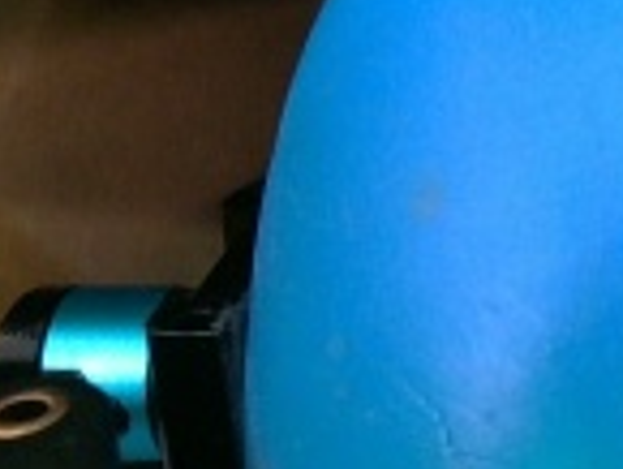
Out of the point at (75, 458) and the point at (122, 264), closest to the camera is the point at (75, 458).
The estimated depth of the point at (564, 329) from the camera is 6.3 centimetres.
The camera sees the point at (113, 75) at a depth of 15.5 centimetres.
